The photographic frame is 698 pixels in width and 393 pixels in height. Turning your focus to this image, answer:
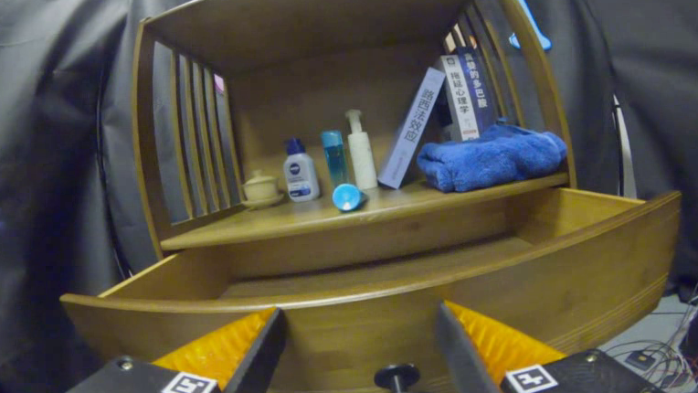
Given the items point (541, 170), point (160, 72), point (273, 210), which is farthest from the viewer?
point (160, 72)

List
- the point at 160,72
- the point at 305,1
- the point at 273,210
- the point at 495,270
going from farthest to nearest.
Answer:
the point at 160,72 > the point at 273,210 > the point at 305,1 > the point at 495,270

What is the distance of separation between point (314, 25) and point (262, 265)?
0.51 meters

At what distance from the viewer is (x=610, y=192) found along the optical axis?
74.8 centimetres

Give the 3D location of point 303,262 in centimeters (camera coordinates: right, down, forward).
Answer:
(-7.3, 12.2, 46.7)

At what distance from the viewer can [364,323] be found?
156 millimetres

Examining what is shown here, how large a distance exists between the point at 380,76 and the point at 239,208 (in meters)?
0.47

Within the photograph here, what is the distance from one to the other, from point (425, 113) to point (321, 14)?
282 mm

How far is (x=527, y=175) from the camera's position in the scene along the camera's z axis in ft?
1.05

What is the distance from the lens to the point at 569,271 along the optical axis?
0.16 metres

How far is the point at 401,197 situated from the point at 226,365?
1.084ft

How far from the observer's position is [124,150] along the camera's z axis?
24.37 inches

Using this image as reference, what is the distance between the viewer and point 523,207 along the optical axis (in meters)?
0.40

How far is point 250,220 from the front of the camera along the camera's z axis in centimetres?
44.1

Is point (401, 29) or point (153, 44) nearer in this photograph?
point (153, 44)

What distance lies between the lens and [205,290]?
377 millimetres

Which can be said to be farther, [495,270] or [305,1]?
[305,1]

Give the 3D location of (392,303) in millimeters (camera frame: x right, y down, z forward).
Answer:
(24, 68, 155)

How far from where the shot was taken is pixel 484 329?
11.3 cm

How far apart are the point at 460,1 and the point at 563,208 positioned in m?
0.45

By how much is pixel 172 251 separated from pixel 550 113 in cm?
54.2

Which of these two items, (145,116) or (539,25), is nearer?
(145,116)

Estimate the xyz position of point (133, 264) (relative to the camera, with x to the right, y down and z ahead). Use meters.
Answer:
(-0.574, 0.206, 0.626)
